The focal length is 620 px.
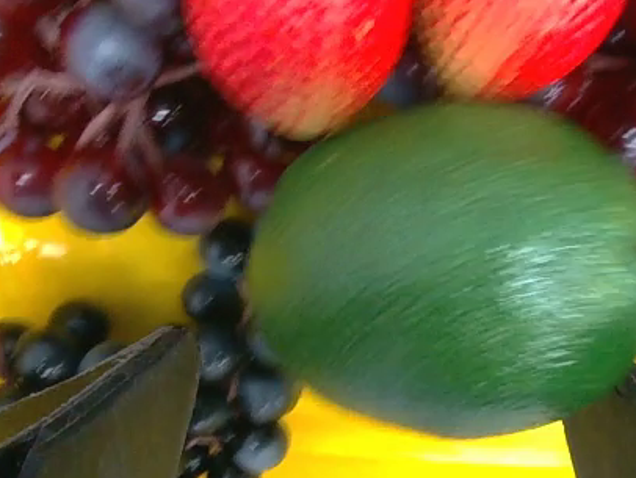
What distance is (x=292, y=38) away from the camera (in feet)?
0.32

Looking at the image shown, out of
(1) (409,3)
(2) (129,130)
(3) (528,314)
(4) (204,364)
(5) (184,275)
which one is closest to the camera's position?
(3) (528,314)

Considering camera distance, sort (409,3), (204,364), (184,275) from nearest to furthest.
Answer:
(409,3)
(204,364)
(184,275)

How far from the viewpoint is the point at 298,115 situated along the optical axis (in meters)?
0.11

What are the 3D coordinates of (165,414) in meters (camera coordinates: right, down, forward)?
(-0.032, 0.037, 0.130)

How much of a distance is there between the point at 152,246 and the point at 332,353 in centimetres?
12.5

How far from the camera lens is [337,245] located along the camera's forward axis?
0.09 m

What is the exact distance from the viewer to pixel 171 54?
135 millimetres

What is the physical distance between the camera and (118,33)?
0.419ft

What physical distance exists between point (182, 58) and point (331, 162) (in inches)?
2.20

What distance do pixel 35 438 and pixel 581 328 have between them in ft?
0.25

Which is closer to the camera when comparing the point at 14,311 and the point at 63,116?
the point at 63,116

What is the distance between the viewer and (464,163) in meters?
0.09

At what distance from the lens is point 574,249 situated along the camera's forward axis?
0.265 ft

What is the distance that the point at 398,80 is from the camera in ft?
0.39

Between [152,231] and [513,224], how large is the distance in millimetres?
144

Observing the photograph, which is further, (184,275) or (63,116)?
(184,275)

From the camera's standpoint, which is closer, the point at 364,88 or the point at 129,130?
the point at 364,88

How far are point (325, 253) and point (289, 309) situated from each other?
0.01 meters

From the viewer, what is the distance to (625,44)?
0.13m

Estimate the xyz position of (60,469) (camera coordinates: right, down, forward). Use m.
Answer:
(-0.036, 0.033, 0.089)

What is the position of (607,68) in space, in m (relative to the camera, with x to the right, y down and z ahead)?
(0.064, -0.038, 0.131)

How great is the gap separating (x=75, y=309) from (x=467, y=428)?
147 mm
